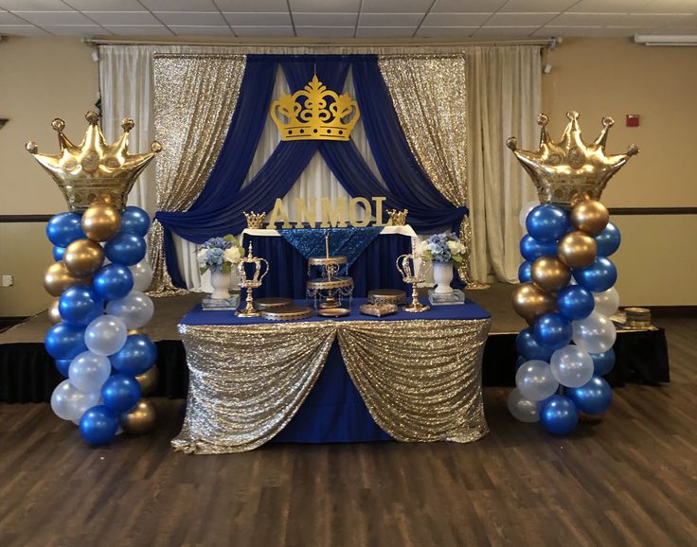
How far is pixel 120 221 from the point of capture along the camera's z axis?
404 cm

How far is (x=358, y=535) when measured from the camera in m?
3.06

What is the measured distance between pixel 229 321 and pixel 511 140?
1.87 meters

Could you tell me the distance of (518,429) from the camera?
4277mm

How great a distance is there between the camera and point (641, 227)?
7.41 metres

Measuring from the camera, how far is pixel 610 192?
24.2 ft

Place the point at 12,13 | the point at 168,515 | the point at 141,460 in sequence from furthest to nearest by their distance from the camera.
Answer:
the point at 12,13 > the point at 141,460 > the point at 168,515

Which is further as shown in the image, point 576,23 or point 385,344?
point 576,23

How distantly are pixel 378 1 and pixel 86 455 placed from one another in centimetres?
404

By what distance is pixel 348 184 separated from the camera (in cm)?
718

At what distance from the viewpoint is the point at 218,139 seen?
710 centimetres

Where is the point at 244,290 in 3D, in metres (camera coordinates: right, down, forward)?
(-0.80, 0.13, 5.54)

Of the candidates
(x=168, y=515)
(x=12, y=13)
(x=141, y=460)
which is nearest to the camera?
(x=168, y=515)

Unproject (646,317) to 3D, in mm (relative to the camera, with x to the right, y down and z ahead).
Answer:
(2159, 319, 5184)

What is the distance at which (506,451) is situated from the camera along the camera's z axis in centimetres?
393

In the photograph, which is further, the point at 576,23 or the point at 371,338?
the point at 576,23

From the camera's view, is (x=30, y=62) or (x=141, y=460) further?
(x=30, y=62)

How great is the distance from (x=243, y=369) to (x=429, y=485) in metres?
1.17

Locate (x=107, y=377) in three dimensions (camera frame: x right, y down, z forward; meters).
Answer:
(-1.36, 0.59, 4.04)

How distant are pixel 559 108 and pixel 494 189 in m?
1.07

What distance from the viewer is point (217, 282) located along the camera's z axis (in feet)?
14.3

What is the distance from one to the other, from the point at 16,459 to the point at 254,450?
131cm

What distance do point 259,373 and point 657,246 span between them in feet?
17.0
